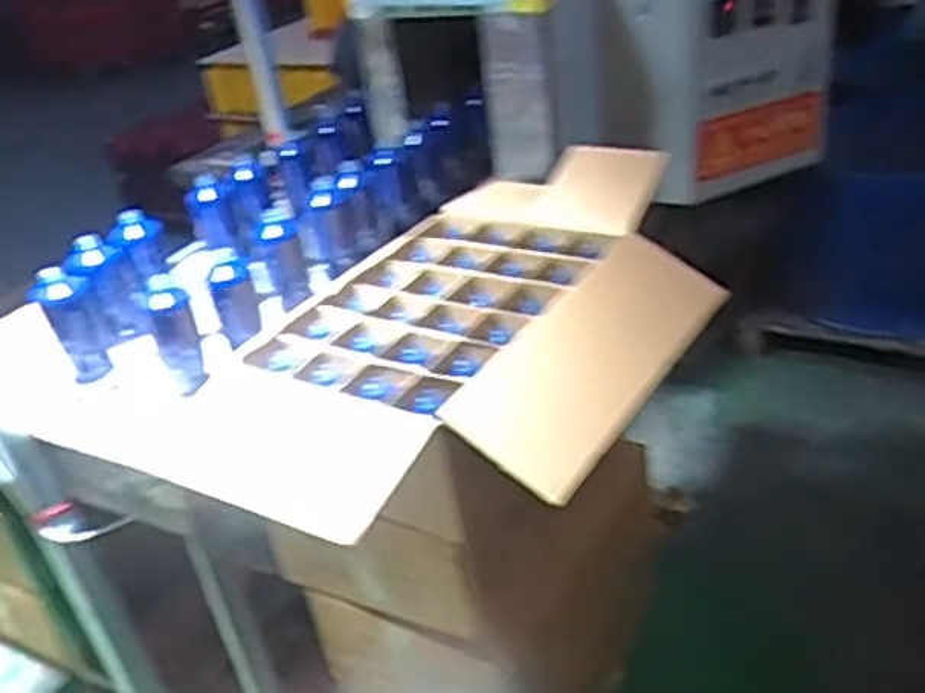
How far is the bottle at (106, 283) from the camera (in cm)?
160.7
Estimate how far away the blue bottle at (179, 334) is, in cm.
143.2
